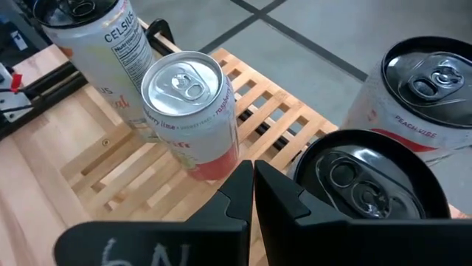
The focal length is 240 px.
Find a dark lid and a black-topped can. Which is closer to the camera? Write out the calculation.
Dark lid: at (363, 173), depth ≈ 8.9 cm
Black-topped can: at (92, 26), depth ≈ 14.4 cm
Compare the depths: 8.9 < 14.4
Closer to the camera: dark lid
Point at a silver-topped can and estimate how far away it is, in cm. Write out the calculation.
Position in the image: (187, 93)
Opposite edges: (146, 119), (234, 113)
Size in the image = √((234 - 146)² + (119 - 113)²) = 88 px
Real size ≈ 5.9 cm
Depth = focal length × real size / size in the image = 240 × 5.9 / 88 = 16.1 cm
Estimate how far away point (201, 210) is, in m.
0.06
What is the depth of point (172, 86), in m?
0.16
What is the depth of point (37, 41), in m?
1.33
